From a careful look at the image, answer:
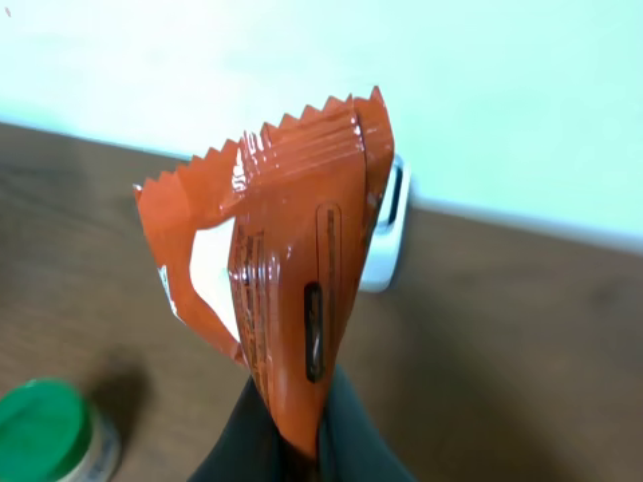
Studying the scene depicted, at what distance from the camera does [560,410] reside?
0.371m

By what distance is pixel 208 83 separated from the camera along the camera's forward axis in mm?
466

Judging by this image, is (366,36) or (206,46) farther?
(206,46)

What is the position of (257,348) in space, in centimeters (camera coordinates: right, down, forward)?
(-1.0, 1.7, 6.9)

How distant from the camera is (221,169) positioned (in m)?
0.071

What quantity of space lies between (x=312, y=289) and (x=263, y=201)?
0.051 feet

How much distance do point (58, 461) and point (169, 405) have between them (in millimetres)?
112

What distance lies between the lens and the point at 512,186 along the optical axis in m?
0.460

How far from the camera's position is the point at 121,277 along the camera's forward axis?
0.436 meters

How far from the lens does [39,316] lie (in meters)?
0.403

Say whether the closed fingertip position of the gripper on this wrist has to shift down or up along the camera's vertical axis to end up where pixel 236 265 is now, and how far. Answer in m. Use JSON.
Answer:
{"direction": "up", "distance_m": 0.031}

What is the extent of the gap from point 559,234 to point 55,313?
0.529 meters

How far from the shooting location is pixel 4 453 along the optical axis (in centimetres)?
25.3

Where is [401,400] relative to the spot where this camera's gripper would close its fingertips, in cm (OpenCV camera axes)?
(7.3, 10.0, 27.5)

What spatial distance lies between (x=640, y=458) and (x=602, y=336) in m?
0.102

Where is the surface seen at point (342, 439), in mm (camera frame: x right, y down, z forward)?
(3, 28, 62)

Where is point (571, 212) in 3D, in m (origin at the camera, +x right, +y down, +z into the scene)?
(0.255, -0.030, 0.463)

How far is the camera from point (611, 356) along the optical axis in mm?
403

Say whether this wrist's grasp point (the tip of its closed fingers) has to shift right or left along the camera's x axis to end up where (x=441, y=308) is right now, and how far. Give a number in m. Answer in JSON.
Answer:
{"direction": "right", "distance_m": 0.122}

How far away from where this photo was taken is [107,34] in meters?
0.455

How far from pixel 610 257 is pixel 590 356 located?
125 mm

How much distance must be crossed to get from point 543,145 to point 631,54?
95 millimetres

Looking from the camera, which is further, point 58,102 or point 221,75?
point 58,102

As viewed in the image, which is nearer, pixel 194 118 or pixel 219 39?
pixel 219 39

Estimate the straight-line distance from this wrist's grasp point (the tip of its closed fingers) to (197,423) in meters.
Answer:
0.296

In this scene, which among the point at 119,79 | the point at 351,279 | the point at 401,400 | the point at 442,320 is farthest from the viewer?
the point at 119,79

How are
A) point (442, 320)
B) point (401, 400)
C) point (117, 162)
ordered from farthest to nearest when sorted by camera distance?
point (117, 162) → point (442, 320) → point (401, 400)
